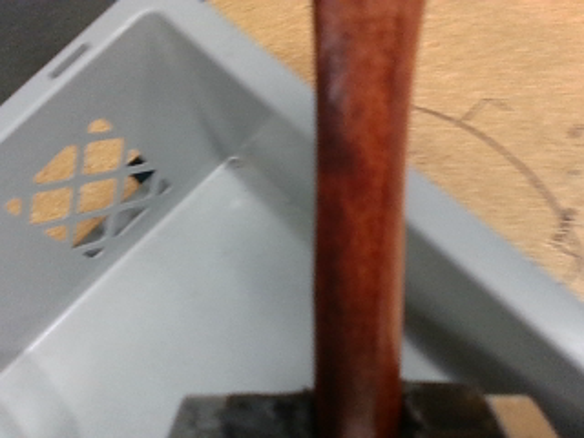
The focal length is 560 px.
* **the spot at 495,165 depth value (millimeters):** 349
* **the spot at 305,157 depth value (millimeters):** 225
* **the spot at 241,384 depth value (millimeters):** 291
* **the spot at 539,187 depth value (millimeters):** 339
